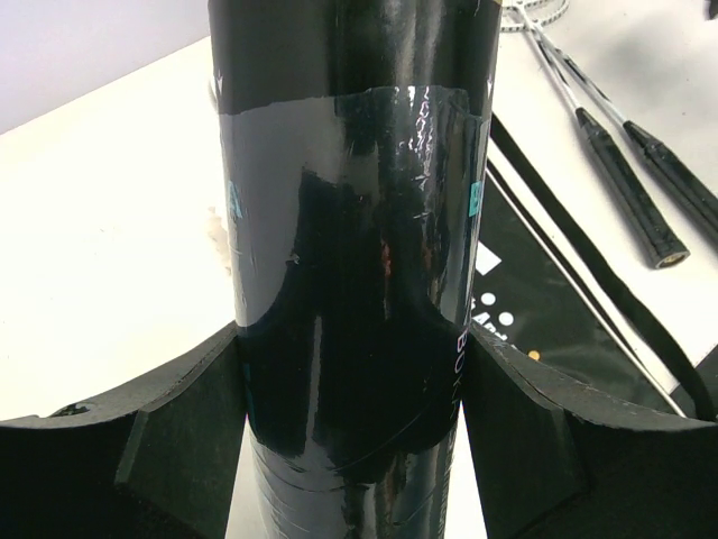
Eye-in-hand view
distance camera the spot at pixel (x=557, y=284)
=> Close to 398 millimetres.
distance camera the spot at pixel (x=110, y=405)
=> Close to 76 millimetres.
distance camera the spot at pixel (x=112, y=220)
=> Close to 469 millimetres.
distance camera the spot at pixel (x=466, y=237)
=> Close to 104 millimetres.
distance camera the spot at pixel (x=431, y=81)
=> Close to 82 millimetres.
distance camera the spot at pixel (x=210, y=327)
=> Close to 405 millimetres.
